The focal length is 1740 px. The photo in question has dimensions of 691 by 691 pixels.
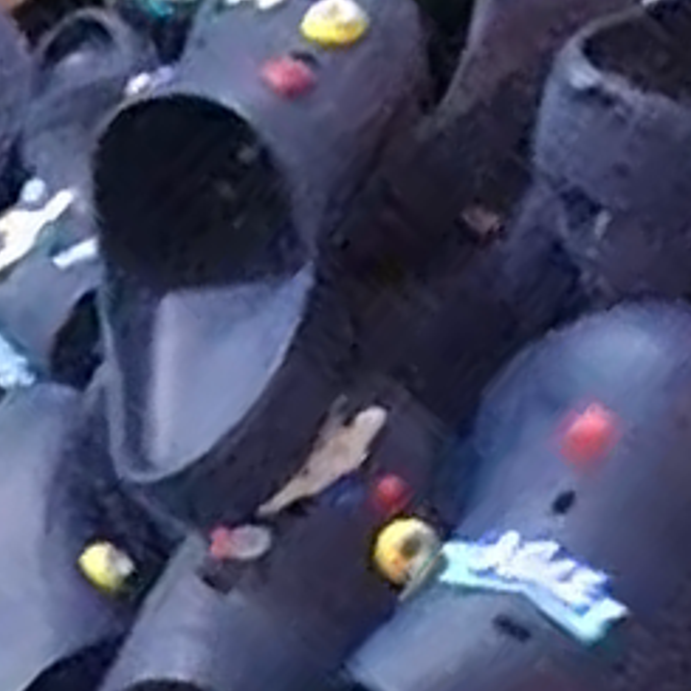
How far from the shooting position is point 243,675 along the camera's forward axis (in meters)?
0.668

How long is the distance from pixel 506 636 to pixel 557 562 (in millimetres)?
31

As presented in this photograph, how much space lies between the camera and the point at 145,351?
2.363ft

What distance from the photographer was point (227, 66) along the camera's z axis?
0.777 metres

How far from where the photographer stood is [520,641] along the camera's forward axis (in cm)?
56.1

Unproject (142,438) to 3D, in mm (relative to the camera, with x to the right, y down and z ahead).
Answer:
(-82, 37, 699)

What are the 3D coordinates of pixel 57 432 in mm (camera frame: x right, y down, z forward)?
(-132, 40, 788)

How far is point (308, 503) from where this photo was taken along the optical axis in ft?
2.224

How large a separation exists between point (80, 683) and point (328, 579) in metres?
0.111

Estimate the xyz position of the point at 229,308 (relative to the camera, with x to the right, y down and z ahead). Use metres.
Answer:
(-0.048, -0.015, 0.727)

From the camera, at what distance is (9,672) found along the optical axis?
734 mm

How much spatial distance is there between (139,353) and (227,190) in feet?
0.269

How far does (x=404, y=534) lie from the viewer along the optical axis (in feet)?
2.242

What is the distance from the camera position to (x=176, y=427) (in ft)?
2.307

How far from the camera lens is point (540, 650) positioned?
1.829ft
